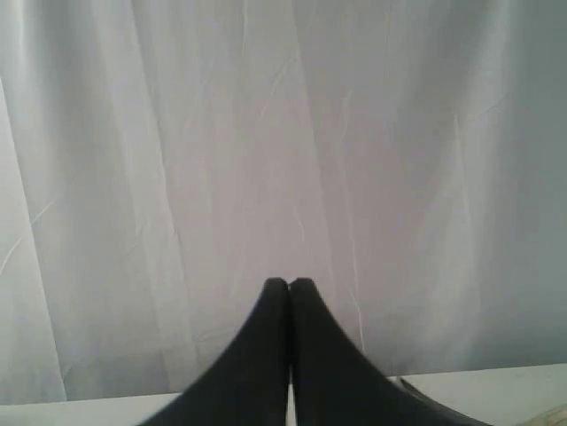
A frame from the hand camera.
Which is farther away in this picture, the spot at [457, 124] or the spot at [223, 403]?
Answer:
Looks like the spot at [457, 124].
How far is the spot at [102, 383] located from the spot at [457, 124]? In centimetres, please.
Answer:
Roughly 78.8 centimetres.
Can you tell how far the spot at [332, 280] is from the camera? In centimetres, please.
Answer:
78.1 centimetres or so.
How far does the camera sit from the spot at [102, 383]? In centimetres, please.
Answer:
About 81.9 centimetres.
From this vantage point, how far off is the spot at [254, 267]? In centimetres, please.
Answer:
Around 77.8 centimetres.
